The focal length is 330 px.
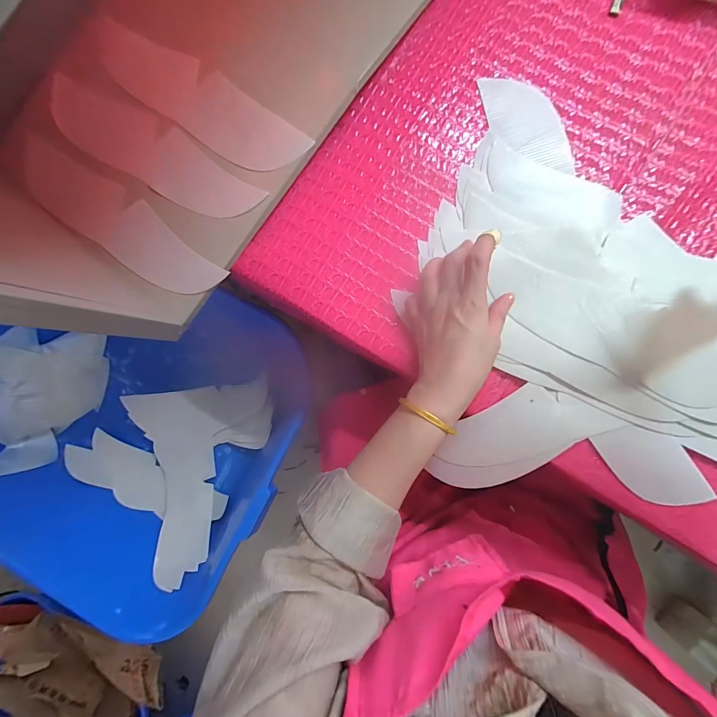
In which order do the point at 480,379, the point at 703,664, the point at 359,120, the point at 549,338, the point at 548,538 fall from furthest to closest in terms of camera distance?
the point at 703,664
the point at 548,538
the point at 359,120
the point at 549,338
the point at 480,379

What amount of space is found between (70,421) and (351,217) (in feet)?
2.581

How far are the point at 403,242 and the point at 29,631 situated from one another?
62.86 inches

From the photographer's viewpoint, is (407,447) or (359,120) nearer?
(407,447)

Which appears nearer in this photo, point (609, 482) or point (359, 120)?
point (609, 482)

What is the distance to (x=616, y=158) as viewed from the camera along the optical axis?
0.302 metres

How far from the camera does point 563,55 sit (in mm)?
313

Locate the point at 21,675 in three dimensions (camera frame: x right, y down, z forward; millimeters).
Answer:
(-863, 813, 841)

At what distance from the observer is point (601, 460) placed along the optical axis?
29.1 cm

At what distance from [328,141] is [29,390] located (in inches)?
29.92

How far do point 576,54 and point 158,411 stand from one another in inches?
30.42

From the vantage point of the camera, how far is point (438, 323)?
0.268 metres

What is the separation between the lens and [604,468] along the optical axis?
0.292 metres

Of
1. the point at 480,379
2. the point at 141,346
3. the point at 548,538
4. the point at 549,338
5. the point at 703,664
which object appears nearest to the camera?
the point at 480,379

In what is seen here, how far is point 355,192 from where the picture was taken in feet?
1.067

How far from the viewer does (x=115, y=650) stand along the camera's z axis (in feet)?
3.242

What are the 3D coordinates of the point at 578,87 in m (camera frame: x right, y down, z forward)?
(0.207, -0.255, 0.309)

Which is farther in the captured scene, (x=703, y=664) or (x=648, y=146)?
(x=703, y=664)

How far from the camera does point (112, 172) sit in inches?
13.30

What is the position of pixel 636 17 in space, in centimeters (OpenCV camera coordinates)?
(26.1, -32.0, 30.8)

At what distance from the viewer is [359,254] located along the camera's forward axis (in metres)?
0.322

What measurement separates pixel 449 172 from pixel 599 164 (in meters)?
0.136

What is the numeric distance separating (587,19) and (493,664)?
1.778 feet
